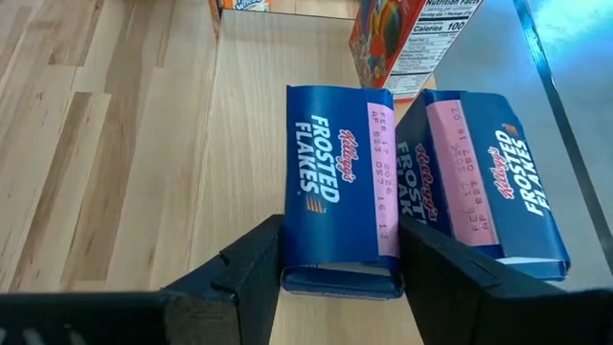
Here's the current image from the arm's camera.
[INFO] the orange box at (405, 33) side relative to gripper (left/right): right
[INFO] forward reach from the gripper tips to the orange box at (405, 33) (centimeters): 12
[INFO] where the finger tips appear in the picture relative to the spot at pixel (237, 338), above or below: above
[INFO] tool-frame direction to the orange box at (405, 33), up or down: up
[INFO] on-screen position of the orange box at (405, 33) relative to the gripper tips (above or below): above
